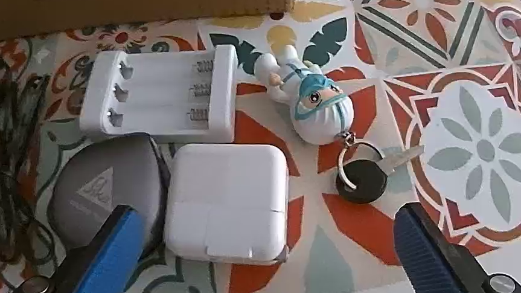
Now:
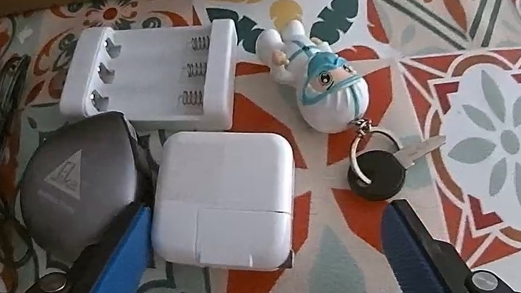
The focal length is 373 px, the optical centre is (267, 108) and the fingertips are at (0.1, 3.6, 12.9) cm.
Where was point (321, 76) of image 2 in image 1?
[311, 95]
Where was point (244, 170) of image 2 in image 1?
[245, 176]
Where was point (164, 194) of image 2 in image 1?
[175, 197]
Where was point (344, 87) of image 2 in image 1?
[331, 104]
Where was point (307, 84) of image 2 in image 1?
[299, 102]
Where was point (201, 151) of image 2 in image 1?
[207, 160]
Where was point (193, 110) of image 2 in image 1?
[199, 125]
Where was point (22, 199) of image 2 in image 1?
[52, 208]
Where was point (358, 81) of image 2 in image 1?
[343, 99]
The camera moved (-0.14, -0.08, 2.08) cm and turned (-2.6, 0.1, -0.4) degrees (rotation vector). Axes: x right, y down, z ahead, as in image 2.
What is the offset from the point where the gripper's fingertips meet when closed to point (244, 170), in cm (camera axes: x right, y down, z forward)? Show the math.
Same point in image 1: (245, 176)
Lens distortion: small
Without the rotation = (245, 176) rotated by (2.6, -0.1, 0.4) degrees = (244, 158)
Shift in y = 158 - 170 = -12 px
Pixels from centre = 158 - 108 = 50 px
Depth = (focal length * move down - pixels from centre * move ahead) / shift = (373 * (-0.08) - 50 * 2.08) / (-12) = (-29.84 - 104) / (-12) = -133.84 / (-12) = 11.2 cm
Right of the camera = (x - centre x) * depth / focal length = (244 - 267) * 11.2 / 373 = -0.7 cm
Down from the camera = (y - centre y) * depth / focal length = (170 - 108) * 11.2 / 373 = 1.9 cm
From the fingertips = (right, down, depth) - fingertips = (-0.7, 1.9, 11.2) - (0.1, 3.6, 12.9) = (-0.8, -1.7, -1.7) cm
Is that point where the fingertips would close? no
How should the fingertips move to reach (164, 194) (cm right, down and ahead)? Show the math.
Same point in image 1: (175, 197)
Lens distortion: small
Without the rotation = (175, 197) rotated by (2.6, -0.1, 0.4) degrees = (175, 179)
Shift in y = 179 - 194 = -15 px
Pixels from centre = 179 - 108 = 71 px
Depth = (focal length * move down - pixels from centre * move ahead) / shift = (373 * (-0.08) - 71 * 2.08) / (-15) = (-29.84 - 147.68) / (-15) = -177.52 / (-15) = 11.8 cm
Right of the camera: about -3.4 cm
Down from the camera: about 2.9 cm
From the fingertips = (right, down, depth) - fingertips = (-3.4, 2.9, 11.8) - (0.1, 3.6, 12.9) = (-3.5, -0.7, -1.1) cm
Is that point where the fingertips would close? maybe
